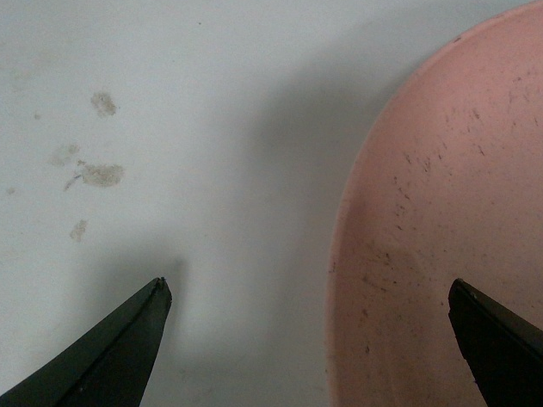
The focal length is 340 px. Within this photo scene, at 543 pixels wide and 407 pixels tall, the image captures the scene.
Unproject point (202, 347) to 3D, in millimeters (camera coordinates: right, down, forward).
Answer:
(-21, 45, 106)

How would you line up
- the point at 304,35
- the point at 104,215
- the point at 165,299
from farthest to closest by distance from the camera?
the point at 304,35, the point at 104,215, the point at 165,299

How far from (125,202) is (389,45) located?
123 mm

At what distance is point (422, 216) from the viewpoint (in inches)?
4.57

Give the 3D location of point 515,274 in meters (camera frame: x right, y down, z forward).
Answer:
(0.081, 0.023, 0.113)

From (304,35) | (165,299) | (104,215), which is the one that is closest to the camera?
(165,299)

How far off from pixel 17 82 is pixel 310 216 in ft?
0.419

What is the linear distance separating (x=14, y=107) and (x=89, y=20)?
4.9cm

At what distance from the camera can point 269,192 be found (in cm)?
12.3

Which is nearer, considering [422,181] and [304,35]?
[422,181]

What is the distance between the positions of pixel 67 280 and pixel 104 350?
5.4 centimetres

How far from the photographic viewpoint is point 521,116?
0.131 m

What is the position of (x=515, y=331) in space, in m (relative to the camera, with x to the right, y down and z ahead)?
(0.055, 0.029, 0.077)

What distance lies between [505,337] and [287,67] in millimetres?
117

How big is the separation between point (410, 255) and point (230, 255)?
0.196 feet

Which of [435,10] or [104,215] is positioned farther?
[435,10]

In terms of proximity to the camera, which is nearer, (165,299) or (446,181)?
(165,299)

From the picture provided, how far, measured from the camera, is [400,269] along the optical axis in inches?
4.31

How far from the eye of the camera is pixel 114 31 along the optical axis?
14.6 cm

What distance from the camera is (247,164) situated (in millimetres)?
126

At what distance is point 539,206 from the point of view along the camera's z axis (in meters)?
0.121

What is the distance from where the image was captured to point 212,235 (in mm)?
118

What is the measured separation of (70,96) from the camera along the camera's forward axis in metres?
0.135
